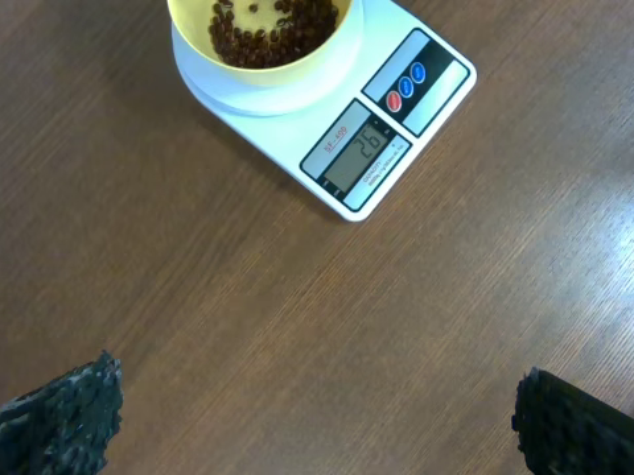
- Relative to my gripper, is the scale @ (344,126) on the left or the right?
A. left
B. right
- B
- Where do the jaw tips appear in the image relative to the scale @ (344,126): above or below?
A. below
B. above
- A
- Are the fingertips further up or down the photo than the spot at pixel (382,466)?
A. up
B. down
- A
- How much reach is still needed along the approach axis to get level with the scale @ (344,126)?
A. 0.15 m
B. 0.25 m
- B
